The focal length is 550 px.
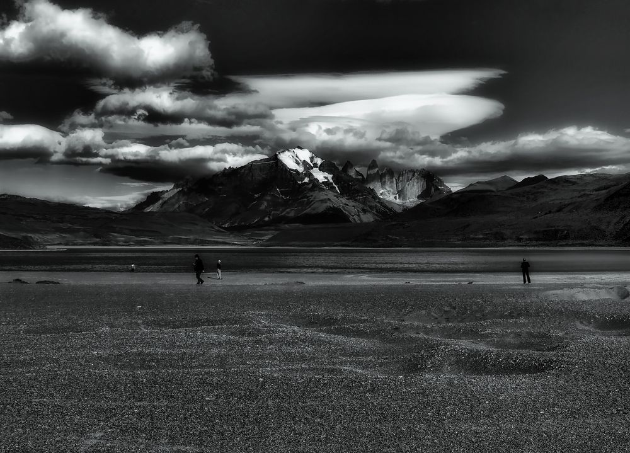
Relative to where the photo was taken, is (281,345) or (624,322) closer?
(281,345)

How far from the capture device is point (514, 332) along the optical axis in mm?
23734

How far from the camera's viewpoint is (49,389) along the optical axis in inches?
573

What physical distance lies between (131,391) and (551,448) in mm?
10184

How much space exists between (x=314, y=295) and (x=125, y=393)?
2573 cm

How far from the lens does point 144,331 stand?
24.1m

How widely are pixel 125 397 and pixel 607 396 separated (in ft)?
40.6

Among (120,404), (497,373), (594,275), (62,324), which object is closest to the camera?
(120,404)

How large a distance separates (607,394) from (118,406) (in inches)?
491

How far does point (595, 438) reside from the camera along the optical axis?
1134cm

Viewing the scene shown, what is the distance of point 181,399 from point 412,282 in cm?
4323

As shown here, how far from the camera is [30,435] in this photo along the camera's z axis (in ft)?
37.2

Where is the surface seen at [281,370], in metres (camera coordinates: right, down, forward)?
(-1.02, 4.44, 16.91)

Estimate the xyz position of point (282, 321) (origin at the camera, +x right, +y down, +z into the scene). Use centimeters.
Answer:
(-160, 470, 2703)

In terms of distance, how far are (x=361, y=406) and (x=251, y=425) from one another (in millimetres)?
2859

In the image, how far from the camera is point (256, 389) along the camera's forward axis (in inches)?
581

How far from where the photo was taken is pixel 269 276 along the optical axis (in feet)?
216

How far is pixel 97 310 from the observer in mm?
31000

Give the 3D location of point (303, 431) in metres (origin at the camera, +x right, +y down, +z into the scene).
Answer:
(-0.24, 4.40, 11.77)

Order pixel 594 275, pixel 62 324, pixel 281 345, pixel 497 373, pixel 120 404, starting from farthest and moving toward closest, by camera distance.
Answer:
pixel 594 275, pixel 62 324, pixel 281 345, pixel 497 373, pixel 120 404

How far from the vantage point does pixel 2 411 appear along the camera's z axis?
503 inches

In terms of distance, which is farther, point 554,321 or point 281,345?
point 554,321
